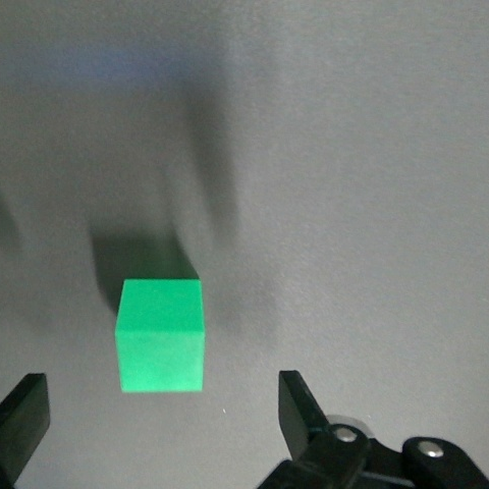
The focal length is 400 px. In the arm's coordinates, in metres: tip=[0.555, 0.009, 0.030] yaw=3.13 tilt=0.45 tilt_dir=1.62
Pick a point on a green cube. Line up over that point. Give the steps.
Green cube: pixel (160, 323)
Going straight down, the gripper lands at: (165, 388)
Gap right in the image ≈ 0.000 m
Gap up in the image ≈ 0.031 m
Image right, in the arm's axes = (cos(yaw), sin(yaw)) = (cos(3.13), sin(3.13)) = (-1.000, 0.012)
Image up, in the arm's axes = (-sin(yaw), cos(yaw)) = (-0.012, -1.000)
Move = gap right × image right + gap up × image up = 0.000 × (-1.000, 0.012) + 0.031 × (-0.012, -1.000) = (0.000, -0.031) m
New position = tip + move = (0.555, 0.009) + (0.000, -0.031) = (0.555, -0.022) m
Length of the move = √(0.000² + (-0.031)²) = 0.031 m
Lined up before the move (within 0.02 m)? 0.031 ≥ 0.02, so no
